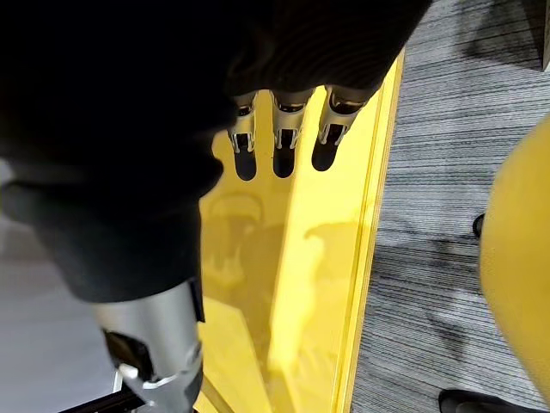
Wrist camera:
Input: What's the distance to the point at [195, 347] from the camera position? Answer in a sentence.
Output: Looking through the camera, the point at [195, 347] is about 0.075 m away.
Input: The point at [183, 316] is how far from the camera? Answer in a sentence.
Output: In camera coordinates, the point at [183, 316] has a depth of 0.067 m.
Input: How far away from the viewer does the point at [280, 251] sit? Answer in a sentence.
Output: The point at [280, 251] appears at a camera distance of 0.483 m.
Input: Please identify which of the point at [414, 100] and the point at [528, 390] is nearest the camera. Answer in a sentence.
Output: Looking at the point at [414, 100] and the point at [528, 390], the camera sits closer to the point at [528, 390].
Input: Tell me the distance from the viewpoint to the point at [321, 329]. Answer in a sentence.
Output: In this image, the depth of the point at [321, 329] is roughly 0.432 m.
